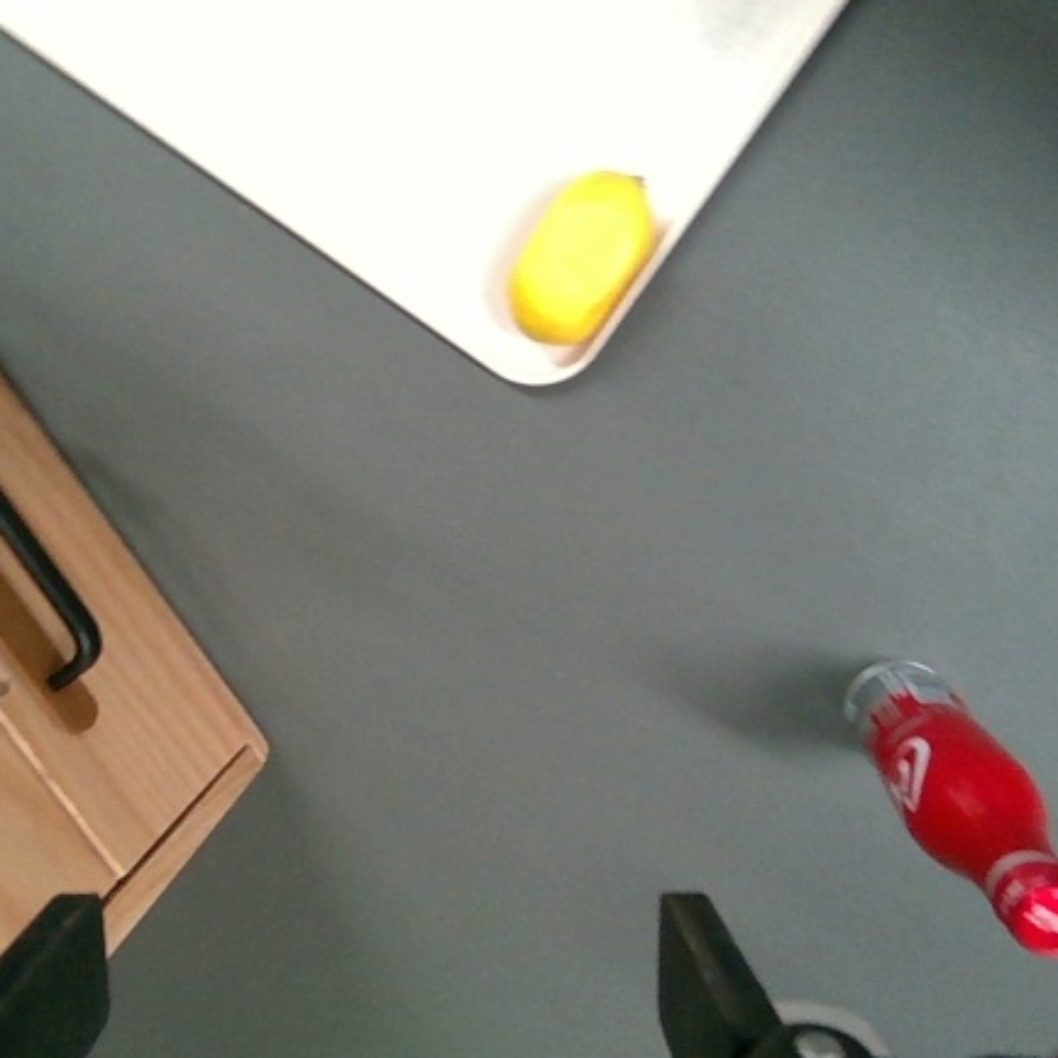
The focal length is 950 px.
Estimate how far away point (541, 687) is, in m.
0.52
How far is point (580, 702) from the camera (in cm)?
52.3
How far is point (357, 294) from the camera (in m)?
0.48
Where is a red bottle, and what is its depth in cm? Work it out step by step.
Location: (971, 805)
Opposite edges: (926, 852), (1020, 767)
Span in pixels = √((1020 − 926)² + (852 − 767)²) = 127 px
Physical span ≈ 5.2 cm
Distance = focal length × physical span ÷ span in pixels = 950 × 5.2 ÷ 127 = 38.9 cm
